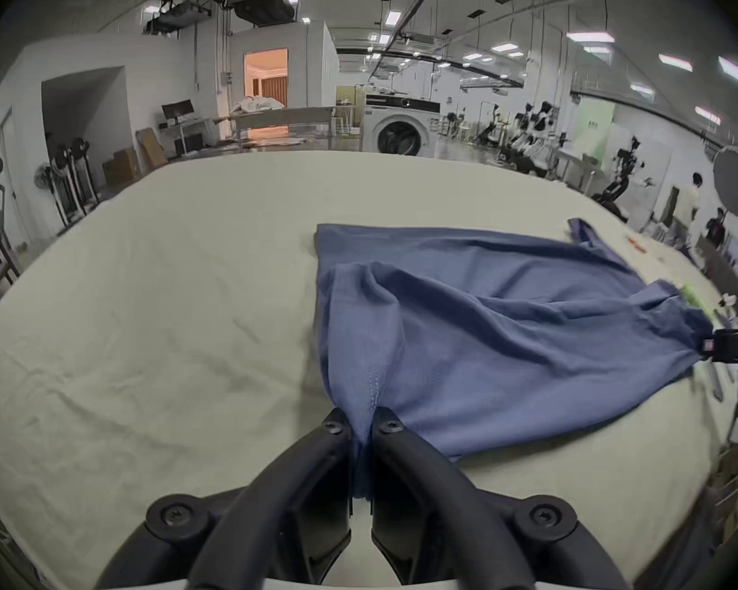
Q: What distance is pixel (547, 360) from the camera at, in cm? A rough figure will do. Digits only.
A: 17
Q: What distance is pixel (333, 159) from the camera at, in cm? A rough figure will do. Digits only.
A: 74
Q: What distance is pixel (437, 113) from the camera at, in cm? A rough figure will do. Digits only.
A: 163
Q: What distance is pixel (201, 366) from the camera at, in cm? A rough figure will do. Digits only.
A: 19
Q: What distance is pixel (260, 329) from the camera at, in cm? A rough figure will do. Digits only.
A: 23
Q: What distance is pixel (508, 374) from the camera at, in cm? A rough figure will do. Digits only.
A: 16
